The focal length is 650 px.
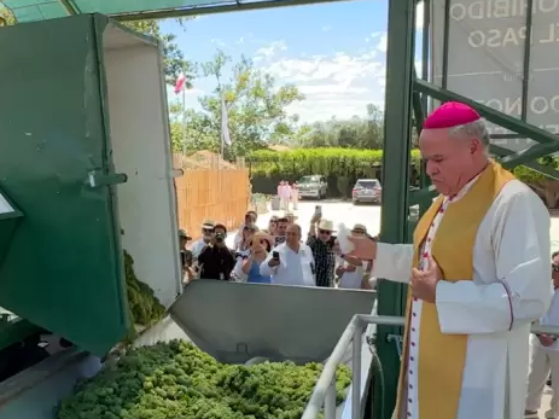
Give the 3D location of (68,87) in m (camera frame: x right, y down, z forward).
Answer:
(-1.15, -0.66, 3.47)

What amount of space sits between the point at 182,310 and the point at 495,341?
302 cm

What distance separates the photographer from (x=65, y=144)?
11.5 feet

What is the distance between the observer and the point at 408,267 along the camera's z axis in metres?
2.99

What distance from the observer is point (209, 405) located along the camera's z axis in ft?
11.2

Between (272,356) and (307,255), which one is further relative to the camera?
(307,255)

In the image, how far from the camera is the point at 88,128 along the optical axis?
3.46 metres

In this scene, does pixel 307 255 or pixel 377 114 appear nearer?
pixel 307 255

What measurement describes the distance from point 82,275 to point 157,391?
2.59ft

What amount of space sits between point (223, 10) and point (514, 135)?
12.2ft

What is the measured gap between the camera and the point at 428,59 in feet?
15.7

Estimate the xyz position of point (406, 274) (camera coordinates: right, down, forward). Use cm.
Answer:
(57, 30, 300)

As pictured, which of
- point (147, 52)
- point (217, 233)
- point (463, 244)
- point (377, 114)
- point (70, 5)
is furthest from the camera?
point (377, 114)

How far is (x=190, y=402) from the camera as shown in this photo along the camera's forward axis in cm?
349

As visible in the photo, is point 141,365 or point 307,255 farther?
point 307,255

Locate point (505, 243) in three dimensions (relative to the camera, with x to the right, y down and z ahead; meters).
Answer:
(0.80, 0.13, 2.41)

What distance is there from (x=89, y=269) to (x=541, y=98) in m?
2.92

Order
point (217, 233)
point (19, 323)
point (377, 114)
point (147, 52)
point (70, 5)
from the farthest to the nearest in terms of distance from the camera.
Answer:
point (377, 114)
point (217, 233)
point (70, 5)
point (147, 52)
point (19, 323)

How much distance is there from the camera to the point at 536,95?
4203 mm

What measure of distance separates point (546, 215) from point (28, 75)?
8.89ft

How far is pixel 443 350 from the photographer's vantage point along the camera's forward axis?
2.56 meters

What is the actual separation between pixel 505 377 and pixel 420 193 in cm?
138

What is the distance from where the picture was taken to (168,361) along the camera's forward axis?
3.91 metres
